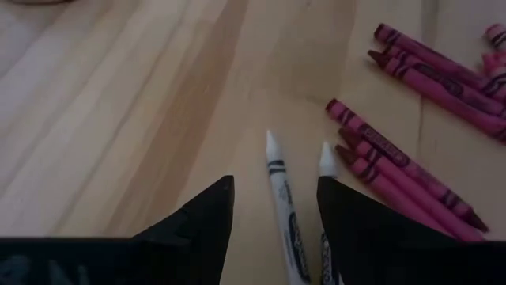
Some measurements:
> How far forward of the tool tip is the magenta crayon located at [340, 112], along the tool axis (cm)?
around 4.0 centimeters
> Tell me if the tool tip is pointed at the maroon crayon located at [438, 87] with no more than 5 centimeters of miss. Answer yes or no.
no
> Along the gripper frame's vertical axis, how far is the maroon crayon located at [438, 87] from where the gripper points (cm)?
up: 3.7 centimeters
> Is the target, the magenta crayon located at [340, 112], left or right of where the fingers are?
right
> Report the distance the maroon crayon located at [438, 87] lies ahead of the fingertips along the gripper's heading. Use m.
around 0.049 meters
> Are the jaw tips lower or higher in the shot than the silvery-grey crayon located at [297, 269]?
higher
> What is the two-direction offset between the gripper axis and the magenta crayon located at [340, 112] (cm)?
right: 3.6 centimeters; up: 2.5 centimeters
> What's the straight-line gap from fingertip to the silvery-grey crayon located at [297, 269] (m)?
around 0.036 meters
